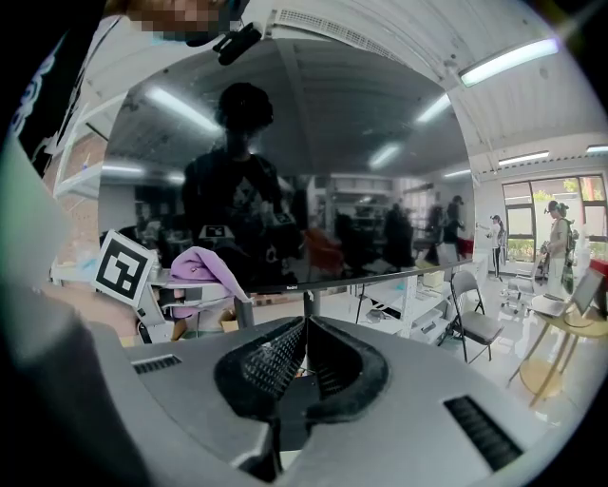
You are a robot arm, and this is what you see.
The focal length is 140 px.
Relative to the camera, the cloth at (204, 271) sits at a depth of 19 centimeters.
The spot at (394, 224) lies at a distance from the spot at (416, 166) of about 17 centimeters.
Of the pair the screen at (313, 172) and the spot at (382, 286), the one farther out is the spot at (382, 286).
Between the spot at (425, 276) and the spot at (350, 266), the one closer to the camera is the spot at (350, 266).
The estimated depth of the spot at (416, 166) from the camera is 28 centimeters.
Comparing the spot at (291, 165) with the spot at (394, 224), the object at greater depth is the spot at (394, 224).
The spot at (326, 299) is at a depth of 124 centimeters.
